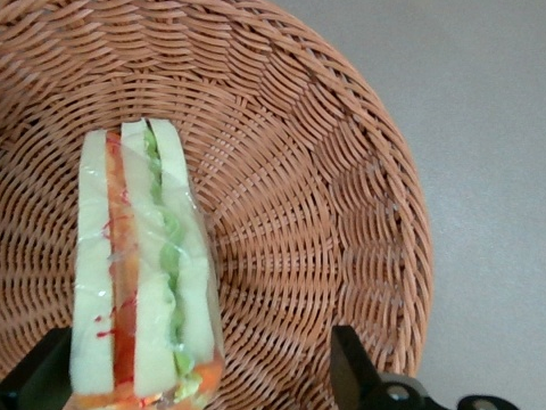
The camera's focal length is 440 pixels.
Question: What's the depth of the surface at (507,156) in this frame in cm?
Answer: The camera is 26.8 cm from the surface at (507,156).

Question: Find the depth of the surface at (306,88). Measure in cm.
Answer: The camera is 22.0 cm from the surface at (306,88).

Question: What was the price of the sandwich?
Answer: The photo cannot tell.

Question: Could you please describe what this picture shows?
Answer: The picture shows a wrapped sandwich with white bread and red and green fillings in a round brown wicker basket on a grey surface, with parts of a black gripper at the lower edge.

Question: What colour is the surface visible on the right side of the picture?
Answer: The surface is grey.

Question: Which is nearest the camera out of the sandwich located at (141,269) and the reddish-brown wicker basket located at (330,189)?
Answer: That's the sandwich.

